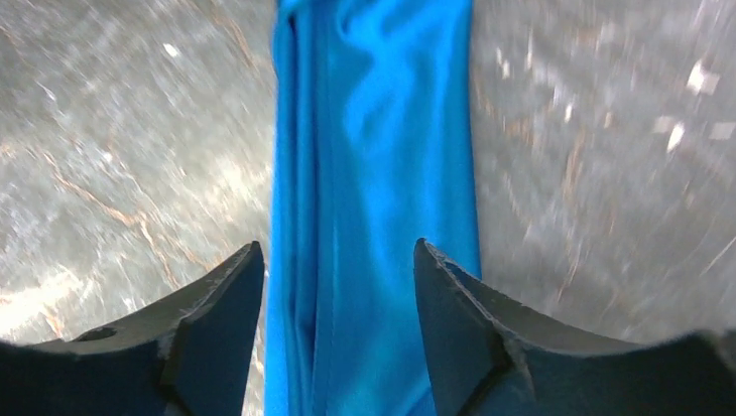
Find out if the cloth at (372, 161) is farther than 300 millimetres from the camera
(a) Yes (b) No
b
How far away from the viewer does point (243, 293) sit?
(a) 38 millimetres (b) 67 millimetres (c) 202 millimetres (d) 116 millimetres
d
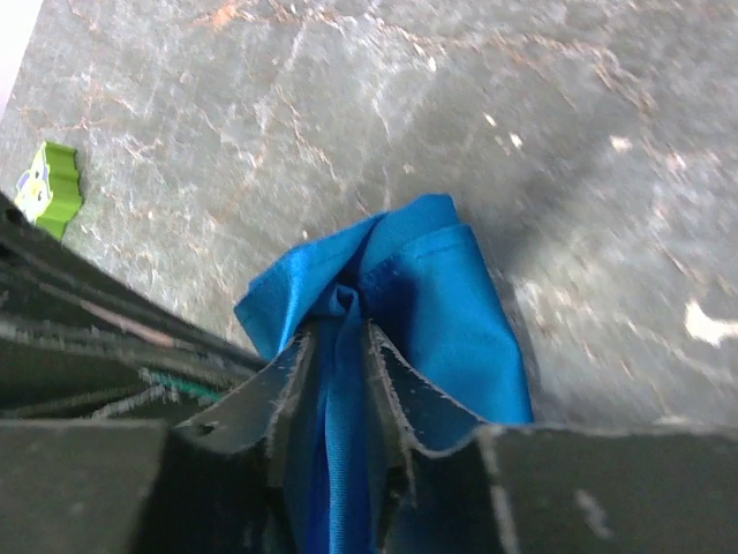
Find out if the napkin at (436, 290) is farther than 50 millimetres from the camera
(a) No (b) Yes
b
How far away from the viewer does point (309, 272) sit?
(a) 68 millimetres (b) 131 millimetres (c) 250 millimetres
b
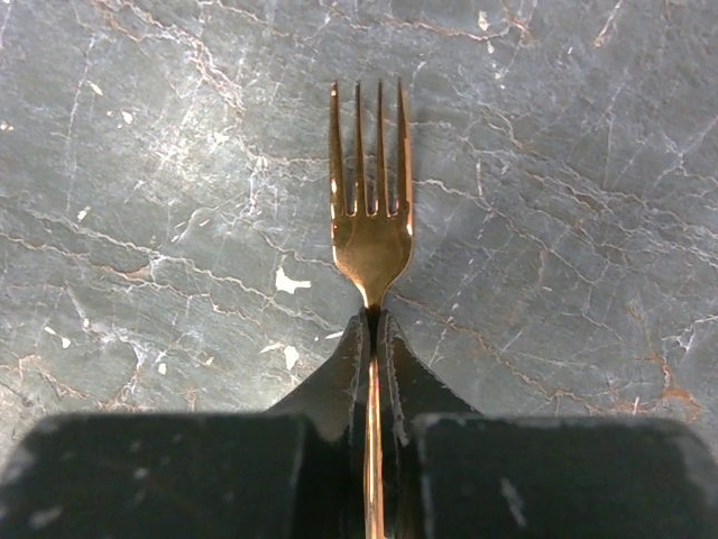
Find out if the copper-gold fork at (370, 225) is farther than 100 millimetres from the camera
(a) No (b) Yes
b
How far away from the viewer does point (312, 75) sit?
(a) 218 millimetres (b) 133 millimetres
b
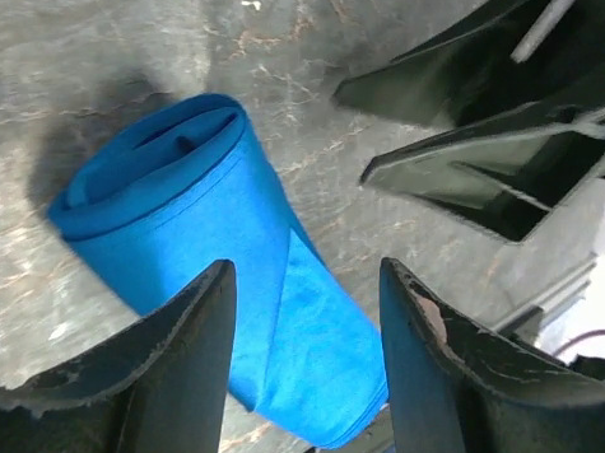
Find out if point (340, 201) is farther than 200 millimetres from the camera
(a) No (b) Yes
b
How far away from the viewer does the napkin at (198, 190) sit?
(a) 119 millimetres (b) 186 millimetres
b
